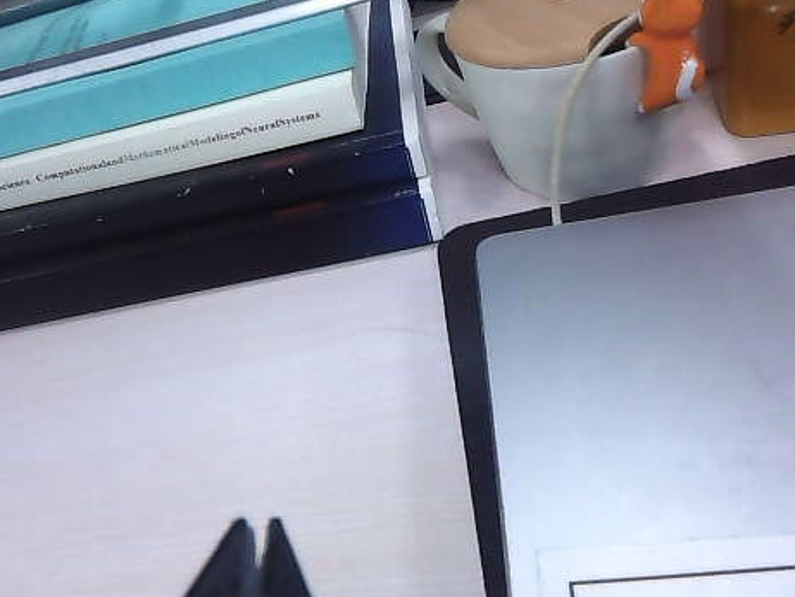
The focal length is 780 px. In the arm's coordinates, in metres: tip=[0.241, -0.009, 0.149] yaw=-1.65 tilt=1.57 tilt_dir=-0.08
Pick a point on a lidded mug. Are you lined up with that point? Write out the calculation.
Lidded mug: at (554, 71)
Spot straight below the gripper: below the image
Offset right in the image ≈ 0.076 m
Offset up in the image ≈ 0.227 m
Image right, in the arm's axes = (cos(yaw), sin(yaw)) = (cos(-1.65), sin(-1.65)) = (-0.079, -0.997)
Image up, in the arm's axes = (-sin(yaw), cos(yaw)) = (0.997, -0.079)
Move = offset right × image right + offset up × image up = 0.076 × (-0.079, -0.997) + 0.227 × (0.997, -0.079) = (0.220, -0.094) m
New position = tip + move = (0.241, -0.009) + (0.220, -0.094) = (0.461, -0.103) m
Length of the move = √(0.220² + (-0.094)²) = 0.239 m
Lined up (within 0.02 m)? 0.239 ≥ 0.02, so no
